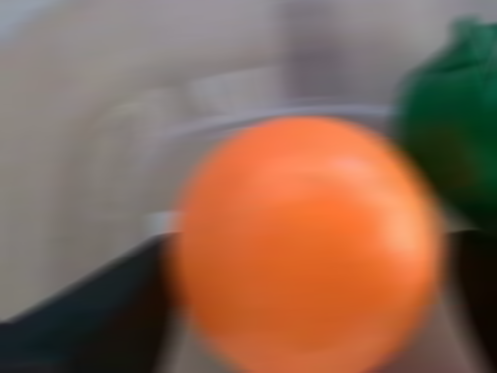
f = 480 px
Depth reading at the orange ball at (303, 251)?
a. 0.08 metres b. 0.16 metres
a.
